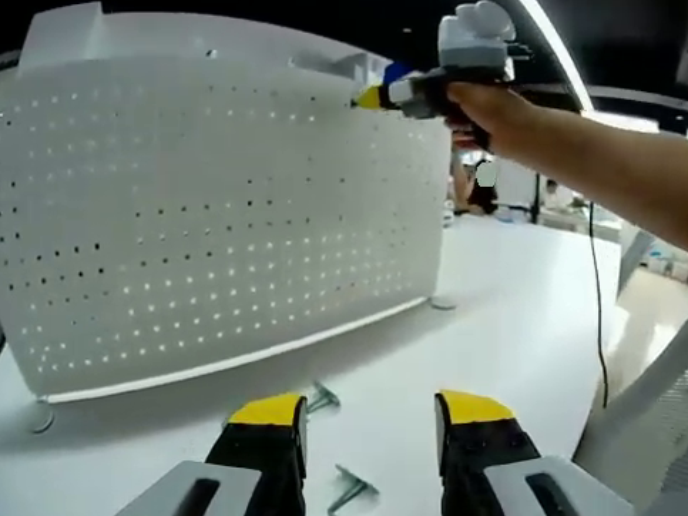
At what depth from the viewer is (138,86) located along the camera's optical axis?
0.708 ft

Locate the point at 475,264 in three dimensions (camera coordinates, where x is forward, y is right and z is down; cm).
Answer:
(82.1, 37.9, 2.0)

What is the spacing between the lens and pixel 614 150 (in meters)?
0.17

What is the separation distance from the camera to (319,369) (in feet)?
1.22

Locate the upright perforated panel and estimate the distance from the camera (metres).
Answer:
(204, 203), 0.298 metres

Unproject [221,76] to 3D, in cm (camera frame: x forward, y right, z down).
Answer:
(26.5, -13.6, -19.3)

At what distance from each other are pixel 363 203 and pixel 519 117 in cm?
25.4

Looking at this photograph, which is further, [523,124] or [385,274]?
[385,274]

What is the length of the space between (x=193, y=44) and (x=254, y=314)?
9.404 ft

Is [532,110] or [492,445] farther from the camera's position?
[532,110]

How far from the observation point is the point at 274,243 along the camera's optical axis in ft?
1.19

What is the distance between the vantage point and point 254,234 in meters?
0.34

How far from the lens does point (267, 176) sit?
33.3 centimetres

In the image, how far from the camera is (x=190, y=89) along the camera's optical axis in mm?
250

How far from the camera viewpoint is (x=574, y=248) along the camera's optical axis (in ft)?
3.58

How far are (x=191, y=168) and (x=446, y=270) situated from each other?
66.6 cm

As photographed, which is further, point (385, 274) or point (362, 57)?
point (362, 57)

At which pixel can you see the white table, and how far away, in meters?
(504, 290), 0.631 meters

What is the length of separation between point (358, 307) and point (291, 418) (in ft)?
1.28
